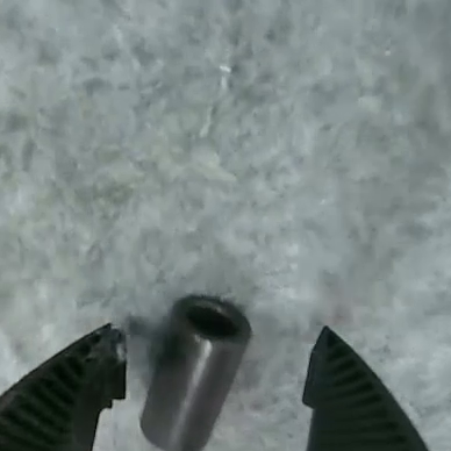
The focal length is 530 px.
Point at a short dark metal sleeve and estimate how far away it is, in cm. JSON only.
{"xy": [193, 374], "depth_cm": 11.2}
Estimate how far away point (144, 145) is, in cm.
10.1
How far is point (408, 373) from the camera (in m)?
0.131
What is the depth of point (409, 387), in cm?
13.3
